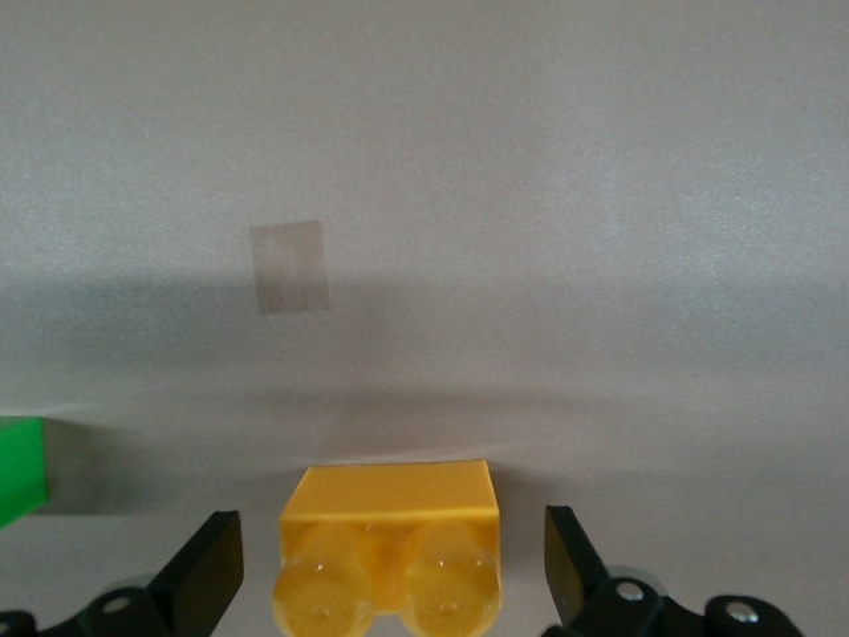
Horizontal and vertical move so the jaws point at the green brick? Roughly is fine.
Left 12 centimeters, up 3 centimeters.
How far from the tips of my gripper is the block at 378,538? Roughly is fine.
2 centimeters.
